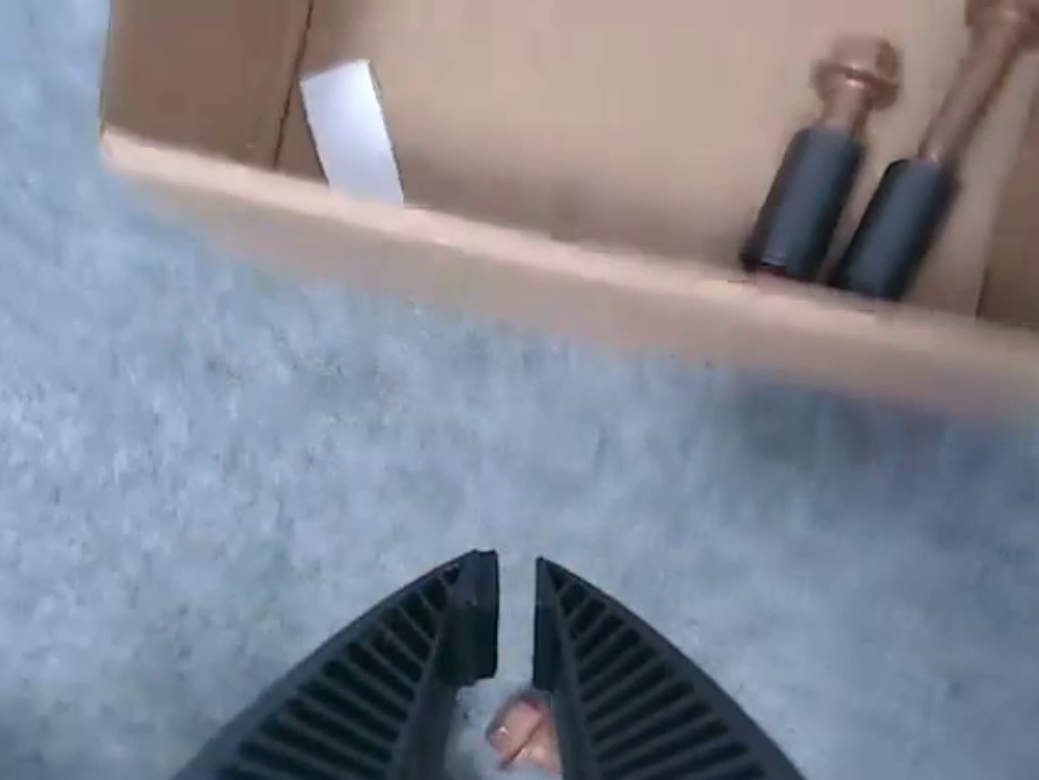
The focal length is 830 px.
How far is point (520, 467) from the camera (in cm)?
20.9
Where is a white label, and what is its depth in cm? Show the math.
Pixel: (352, 131)
Opposite edges: (315, 147), (386, 129)
Apparent span = sqrt((386 - 315)^2 + (147 - 129)^2) = 73 px
True span: about 1.9 cm
Depth = focal length * true span / apparent span = 830 * 1.9 / 73 = 21.6 cm
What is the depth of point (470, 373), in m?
0.210
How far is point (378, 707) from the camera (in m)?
0.093
